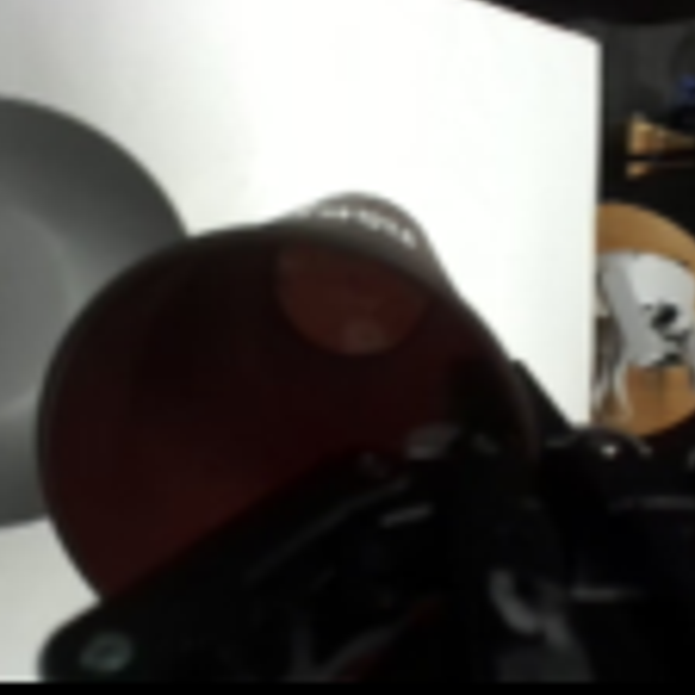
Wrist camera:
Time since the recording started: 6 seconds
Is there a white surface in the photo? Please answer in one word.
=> Yes
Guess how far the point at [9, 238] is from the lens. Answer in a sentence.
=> The camera's distance to the point at [9, 238] comes out to 0.349 meters.
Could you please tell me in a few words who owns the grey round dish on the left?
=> The photo can't show that.
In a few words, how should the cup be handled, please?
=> Grip it gently and keep it steady.
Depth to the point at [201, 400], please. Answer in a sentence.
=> In this image, the depth of the point at [201, 400] is roughly 0.196 meters.
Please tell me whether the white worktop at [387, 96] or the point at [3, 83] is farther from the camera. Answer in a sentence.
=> In terms of distance to the camera, between the white worktop at [387, 96] and the point at [3, 83] the larger belongs to the white worktop at [387, 96].
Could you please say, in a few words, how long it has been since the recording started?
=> 6 seconds
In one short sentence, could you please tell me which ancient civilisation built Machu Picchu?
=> Machu Picchu was built by the Inca.
